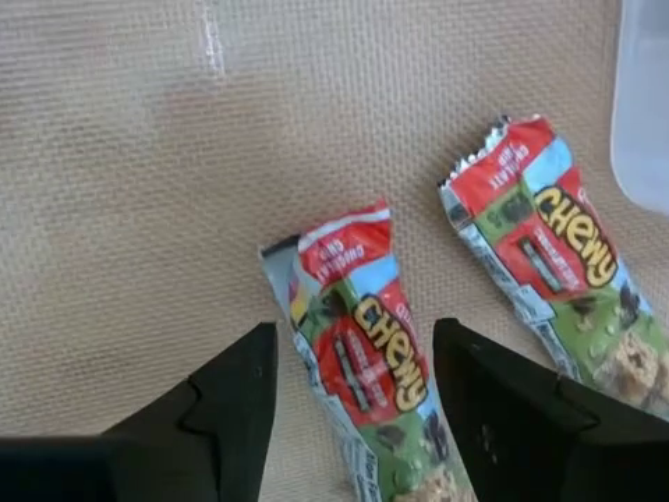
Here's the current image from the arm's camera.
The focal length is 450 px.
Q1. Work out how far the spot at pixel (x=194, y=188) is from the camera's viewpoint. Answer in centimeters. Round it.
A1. 12 cm.

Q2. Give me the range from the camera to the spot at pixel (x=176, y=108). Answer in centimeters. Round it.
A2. 12 cm.

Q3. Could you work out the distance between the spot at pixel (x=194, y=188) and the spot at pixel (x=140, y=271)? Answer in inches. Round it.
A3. 1 in.

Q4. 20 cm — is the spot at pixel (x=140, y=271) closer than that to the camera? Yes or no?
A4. Yes.

